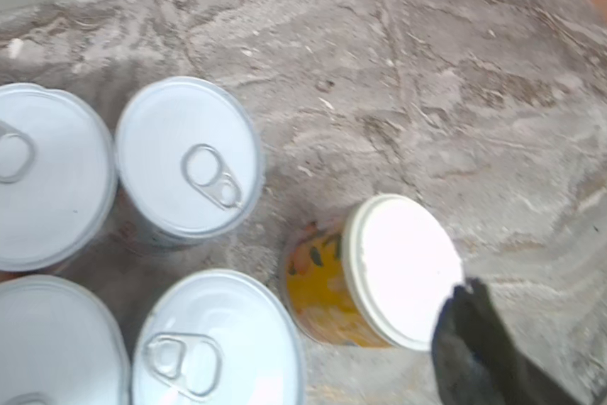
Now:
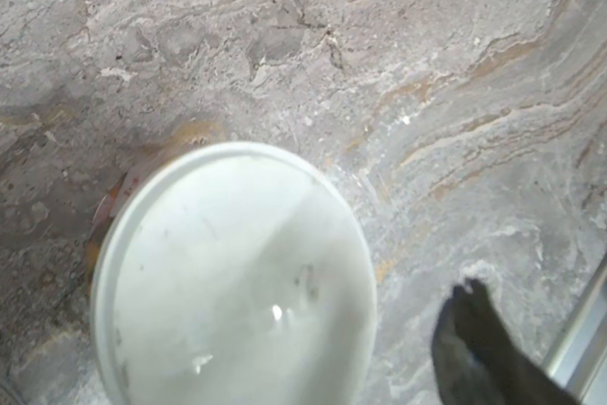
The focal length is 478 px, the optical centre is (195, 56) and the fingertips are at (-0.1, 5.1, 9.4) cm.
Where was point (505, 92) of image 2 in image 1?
[522, 268]
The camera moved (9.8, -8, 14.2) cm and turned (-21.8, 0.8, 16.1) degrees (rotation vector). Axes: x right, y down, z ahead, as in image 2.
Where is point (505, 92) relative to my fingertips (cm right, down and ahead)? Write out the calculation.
Match in image 1: (522, 268)
Lens distortion: small, but non-square pixels can throw off triangulation
Depth by eye: about 22.6 cm
Right of the camera = (x - centre x) * depth / focal length = (505 - 195) * 22.6 / 478 = 14.7 cm
Down from the camera = (y - centre y) * depth / focal length = (92 - 56) * 22.6 / 478 = 1.7 cm
From the fingertips = (right, down, depth) - fingertips = (14.7, 1.7, 22.6) - (-0.1, 5.1, 9.4) = (14.8, -3.4, 13.2) cm
Between the fingers? no
